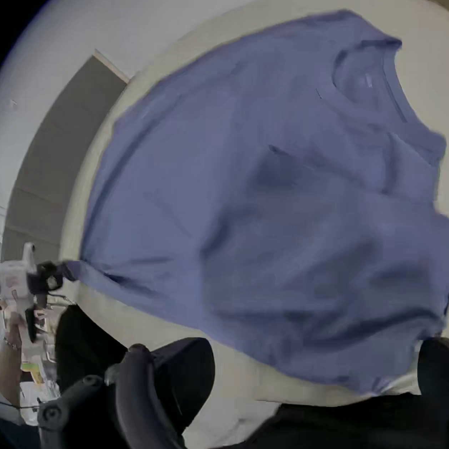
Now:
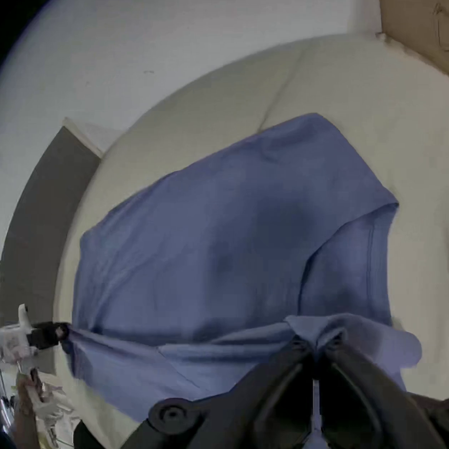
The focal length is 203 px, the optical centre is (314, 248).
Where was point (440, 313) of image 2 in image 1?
[434, 91]
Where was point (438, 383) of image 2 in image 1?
[443, 126]
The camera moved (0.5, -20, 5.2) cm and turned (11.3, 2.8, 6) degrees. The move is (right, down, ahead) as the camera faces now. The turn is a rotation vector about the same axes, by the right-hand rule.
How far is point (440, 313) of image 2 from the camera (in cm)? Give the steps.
In image 1: (434, 91)
Lens distortion: too large to triangulate
Depth by eye ≈ 13.5 cm
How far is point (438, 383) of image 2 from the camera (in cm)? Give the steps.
In image 1: (443, 126)
Lens distortion: too large to triangulate
Depth by eye ≈ 11.6 cm
